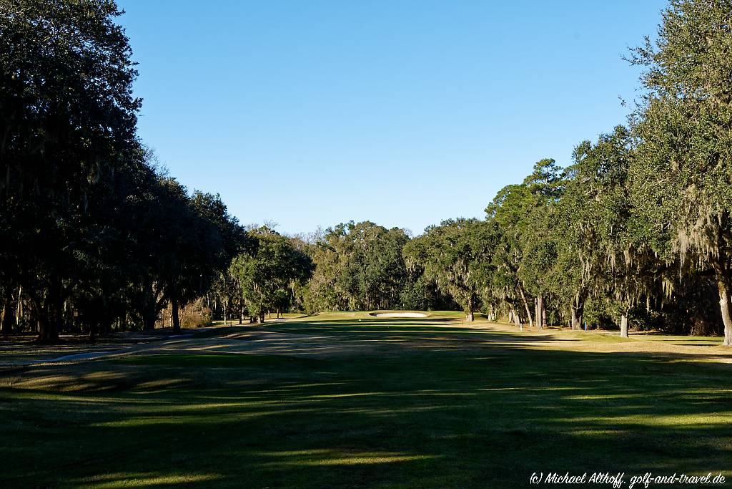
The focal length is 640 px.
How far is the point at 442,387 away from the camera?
17.9 meters

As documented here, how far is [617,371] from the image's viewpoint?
886 inches

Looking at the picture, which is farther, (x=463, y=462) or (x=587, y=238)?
(x=587, y=238)

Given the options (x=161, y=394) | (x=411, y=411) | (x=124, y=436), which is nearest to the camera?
(x=124, y=436)

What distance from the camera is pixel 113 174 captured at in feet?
107

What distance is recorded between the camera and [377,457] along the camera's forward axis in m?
9.45

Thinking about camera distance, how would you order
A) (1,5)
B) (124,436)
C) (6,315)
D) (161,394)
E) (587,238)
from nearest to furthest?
(124,436) → (161,394) → (1,5) → (587,238) → (6,315)

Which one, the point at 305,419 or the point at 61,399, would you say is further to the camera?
the point at 61,399

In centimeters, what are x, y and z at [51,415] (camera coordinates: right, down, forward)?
(-645, 350, 1319)

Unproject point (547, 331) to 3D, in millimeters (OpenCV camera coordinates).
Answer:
(16906, 8104, 59875)

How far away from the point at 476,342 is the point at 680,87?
61.6ft

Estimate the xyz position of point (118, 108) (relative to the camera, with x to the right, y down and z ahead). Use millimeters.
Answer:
(-10908, -5981, 28375)

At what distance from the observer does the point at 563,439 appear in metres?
10.5

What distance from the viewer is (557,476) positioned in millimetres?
8203

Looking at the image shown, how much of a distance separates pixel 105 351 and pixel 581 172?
105ft

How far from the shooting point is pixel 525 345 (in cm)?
3797

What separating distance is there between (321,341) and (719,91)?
25.6m

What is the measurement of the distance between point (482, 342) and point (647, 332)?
30.0 metres

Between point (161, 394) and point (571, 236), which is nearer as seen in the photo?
point (161, 394)

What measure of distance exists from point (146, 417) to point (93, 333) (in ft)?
103

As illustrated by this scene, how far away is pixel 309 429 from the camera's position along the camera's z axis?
1177 centimetres

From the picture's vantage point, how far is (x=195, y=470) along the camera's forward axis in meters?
8.84

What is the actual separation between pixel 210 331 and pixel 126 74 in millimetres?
30852
